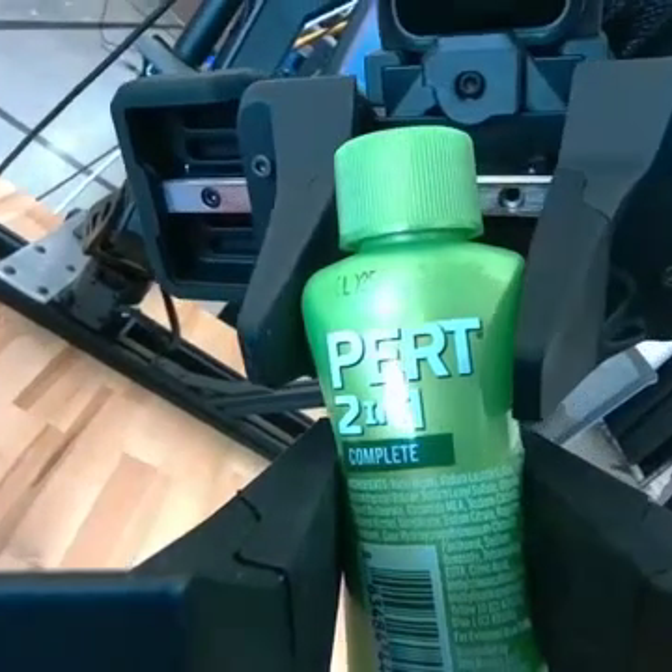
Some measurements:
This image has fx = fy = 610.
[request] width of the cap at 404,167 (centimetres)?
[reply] 2.1 cm
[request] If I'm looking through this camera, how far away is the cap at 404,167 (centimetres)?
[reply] 8.9 cm
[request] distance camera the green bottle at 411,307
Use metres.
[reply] 0.084 m
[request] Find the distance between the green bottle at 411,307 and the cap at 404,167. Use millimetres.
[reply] 21 mm
